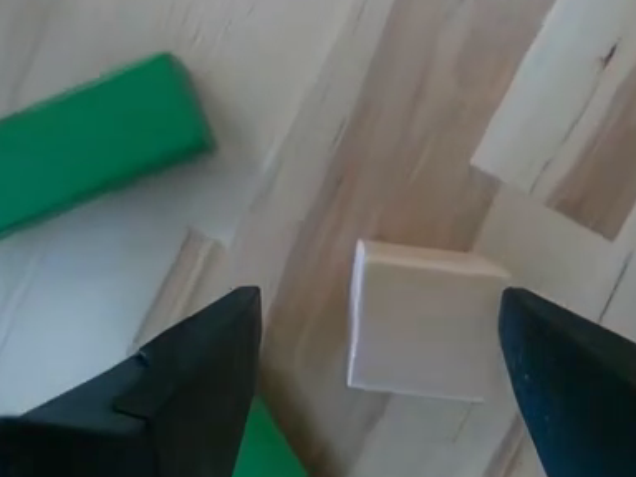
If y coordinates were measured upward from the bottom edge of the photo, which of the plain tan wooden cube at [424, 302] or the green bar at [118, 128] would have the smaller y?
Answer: the plain tan wooden cube
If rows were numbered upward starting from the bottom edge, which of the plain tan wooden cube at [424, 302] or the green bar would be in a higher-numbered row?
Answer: the green bar
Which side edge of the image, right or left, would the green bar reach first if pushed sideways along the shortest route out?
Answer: left
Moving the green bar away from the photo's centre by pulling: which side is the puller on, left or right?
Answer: left
